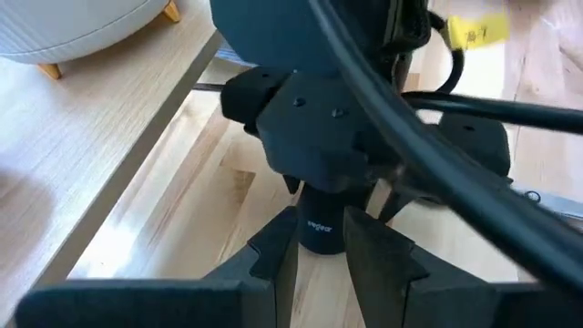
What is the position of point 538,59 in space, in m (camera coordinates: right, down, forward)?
(0.269, -0.118, 0.321)

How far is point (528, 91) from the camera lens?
30.0 centimetres

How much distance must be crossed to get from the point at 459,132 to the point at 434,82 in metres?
0.21

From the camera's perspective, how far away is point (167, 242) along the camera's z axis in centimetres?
27.9

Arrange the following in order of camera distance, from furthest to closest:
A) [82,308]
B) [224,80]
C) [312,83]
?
[224,80] → [312,83] → [82,308]

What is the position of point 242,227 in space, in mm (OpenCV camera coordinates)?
(-48, 56, 274)

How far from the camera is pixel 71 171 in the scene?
0.483 feet

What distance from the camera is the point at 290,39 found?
0.09m

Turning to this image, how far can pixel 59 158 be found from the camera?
15.4 cm

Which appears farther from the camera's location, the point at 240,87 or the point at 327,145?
the point at 240,87

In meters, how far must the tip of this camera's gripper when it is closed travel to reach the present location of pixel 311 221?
0.13

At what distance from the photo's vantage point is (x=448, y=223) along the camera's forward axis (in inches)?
9.47

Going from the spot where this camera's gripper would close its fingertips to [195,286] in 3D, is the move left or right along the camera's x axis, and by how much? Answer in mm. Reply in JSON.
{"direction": "left", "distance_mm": 22}

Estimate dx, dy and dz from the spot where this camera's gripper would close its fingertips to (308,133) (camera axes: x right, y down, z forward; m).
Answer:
(-0.004, -0.034, 0.018)

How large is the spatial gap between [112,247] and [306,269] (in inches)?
7.66

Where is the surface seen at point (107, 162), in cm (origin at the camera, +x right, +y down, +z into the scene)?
(-9.3, -0.2, 14.6)

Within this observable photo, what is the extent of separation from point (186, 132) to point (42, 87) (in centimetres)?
16.6

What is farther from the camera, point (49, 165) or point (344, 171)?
point (49, 165)

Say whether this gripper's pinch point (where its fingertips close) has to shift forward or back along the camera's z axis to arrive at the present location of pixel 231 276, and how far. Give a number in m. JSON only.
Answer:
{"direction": "back", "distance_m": 0.050}

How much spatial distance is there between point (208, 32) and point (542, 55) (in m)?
0.36

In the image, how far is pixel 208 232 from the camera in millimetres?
277

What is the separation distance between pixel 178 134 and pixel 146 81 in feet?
0.62

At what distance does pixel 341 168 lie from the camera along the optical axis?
124 mm

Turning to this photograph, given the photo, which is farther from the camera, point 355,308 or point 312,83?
point 355,308

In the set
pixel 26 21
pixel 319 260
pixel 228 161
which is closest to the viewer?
pixel 26 21

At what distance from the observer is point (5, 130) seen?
0.18m

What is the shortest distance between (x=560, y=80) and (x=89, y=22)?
418mm
